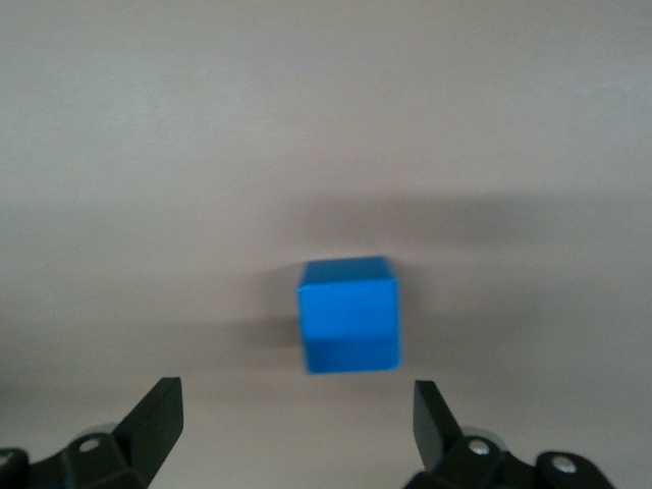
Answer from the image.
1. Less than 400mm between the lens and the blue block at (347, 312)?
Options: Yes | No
Yes
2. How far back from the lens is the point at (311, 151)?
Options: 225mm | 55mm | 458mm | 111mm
225mm
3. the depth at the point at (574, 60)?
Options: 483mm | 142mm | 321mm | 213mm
213mm
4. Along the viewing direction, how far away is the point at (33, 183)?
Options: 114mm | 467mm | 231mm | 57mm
231mm
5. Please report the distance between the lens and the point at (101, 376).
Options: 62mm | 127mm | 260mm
260mm
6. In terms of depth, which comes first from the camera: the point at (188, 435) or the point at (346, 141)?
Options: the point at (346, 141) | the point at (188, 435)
the point at (346, 141)
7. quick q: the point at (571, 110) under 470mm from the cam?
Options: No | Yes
Yes
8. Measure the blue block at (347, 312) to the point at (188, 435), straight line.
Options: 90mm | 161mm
161mm
